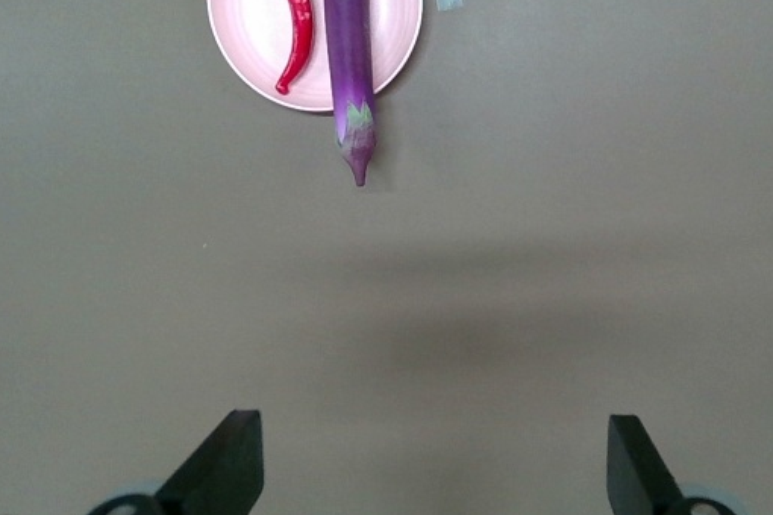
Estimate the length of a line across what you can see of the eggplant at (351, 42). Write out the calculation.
True size ≈ 3.7 cm
Edge pixels: (327, 44), (370, 42)
Size in the image = sqrt((370 - 327)^2 + (44 - 42)^2) = 43 px
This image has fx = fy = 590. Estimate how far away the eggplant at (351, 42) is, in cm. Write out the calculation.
Distance from the camera = focal length * true size / size in the image = 590 * 3.7 / 43 = 50.8 cm
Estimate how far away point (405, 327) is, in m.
0.601
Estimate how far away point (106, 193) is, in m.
0.590
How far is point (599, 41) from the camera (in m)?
0.554
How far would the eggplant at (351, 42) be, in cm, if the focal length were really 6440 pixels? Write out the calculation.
Distance from the camera = focal length * true size / size in the image = 6440 * 3.7 / 43 = 554.1 cm
